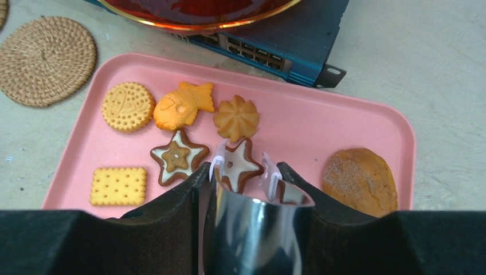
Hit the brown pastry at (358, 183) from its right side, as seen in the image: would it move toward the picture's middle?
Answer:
yes
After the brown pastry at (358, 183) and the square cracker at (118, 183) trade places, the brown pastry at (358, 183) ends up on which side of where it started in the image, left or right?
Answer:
left
